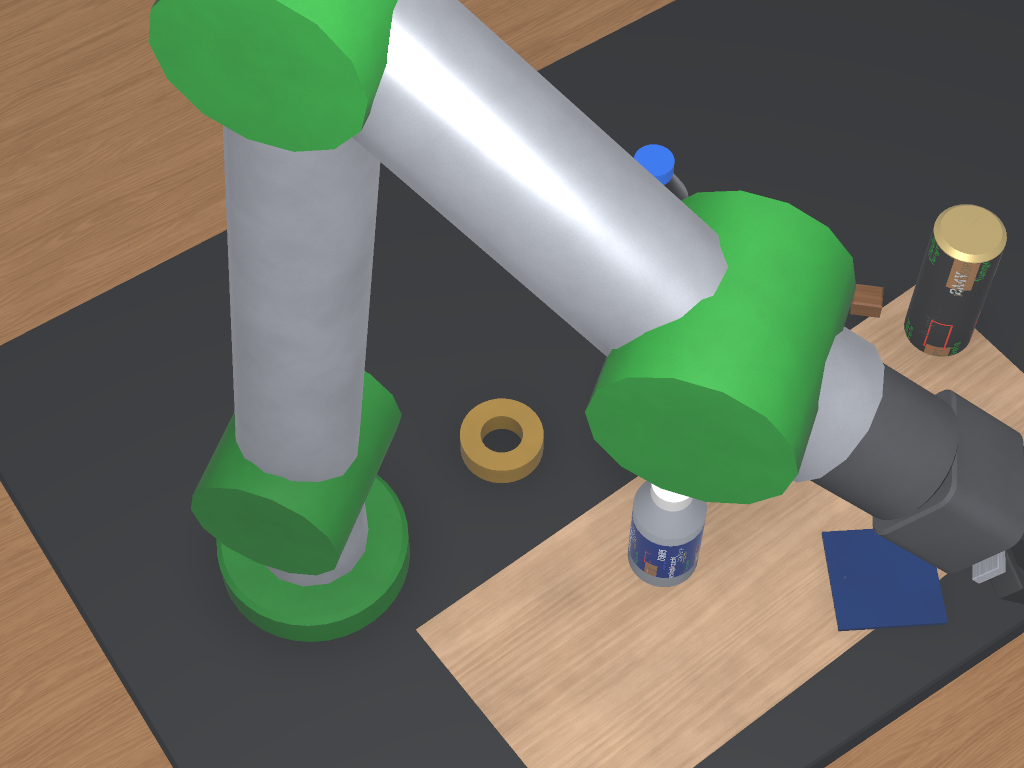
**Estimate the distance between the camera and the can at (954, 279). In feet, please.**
About 4.6 feet

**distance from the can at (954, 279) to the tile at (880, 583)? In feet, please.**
About 0.8 feet

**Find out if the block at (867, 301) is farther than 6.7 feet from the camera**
No

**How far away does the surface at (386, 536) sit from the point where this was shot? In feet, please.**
About 4.5 feet

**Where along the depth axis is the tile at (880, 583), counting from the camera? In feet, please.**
About 4.6 feet

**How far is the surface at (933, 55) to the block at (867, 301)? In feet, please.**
About 0.9 feet

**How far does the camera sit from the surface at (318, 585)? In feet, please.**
About 4.4 feet

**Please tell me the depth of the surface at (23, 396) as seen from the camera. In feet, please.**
About 4.9 feet

